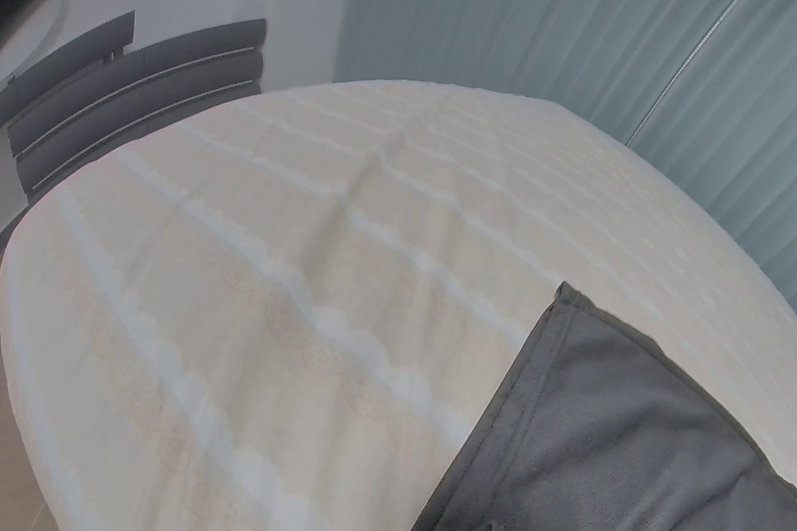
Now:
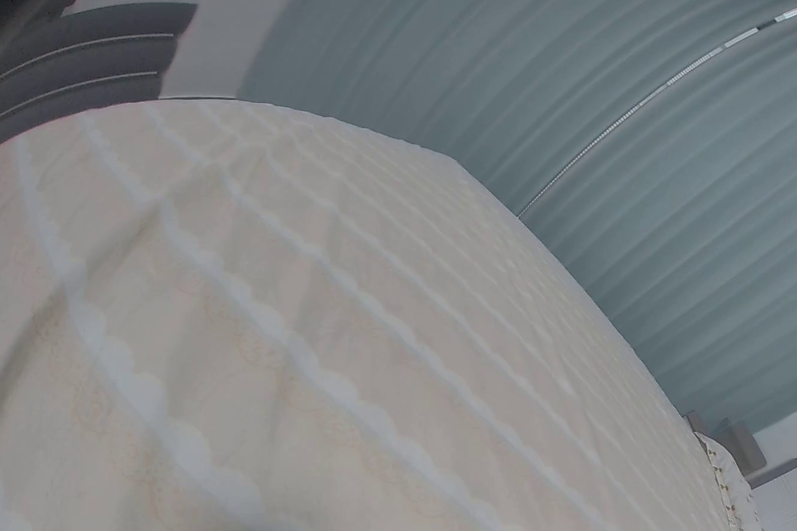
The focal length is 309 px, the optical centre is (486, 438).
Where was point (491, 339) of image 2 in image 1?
[622, 212]
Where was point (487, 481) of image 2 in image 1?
[630, 273]
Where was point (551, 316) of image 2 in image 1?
[668, 212]
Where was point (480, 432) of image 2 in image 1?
[622, 251]
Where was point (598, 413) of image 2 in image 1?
[715, 280]
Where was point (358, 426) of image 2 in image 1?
[553, 228]
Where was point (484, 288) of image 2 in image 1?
[610, 185]
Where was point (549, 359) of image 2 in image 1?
[668, 235]
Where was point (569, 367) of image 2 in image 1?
[687, 245]
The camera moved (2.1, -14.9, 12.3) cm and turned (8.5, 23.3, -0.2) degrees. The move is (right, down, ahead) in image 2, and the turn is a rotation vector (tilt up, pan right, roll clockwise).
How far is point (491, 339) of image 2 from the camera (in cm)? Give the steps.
In image 1: (622, 212)
Lens distortion: too large to triangulate
Depth ≈ 30.3 cm
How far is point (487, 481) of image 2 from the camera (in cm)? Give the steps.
In image 1: (630, 273)
Lens distortion: too large to triangulate
Depth ≈ 20.2 cm
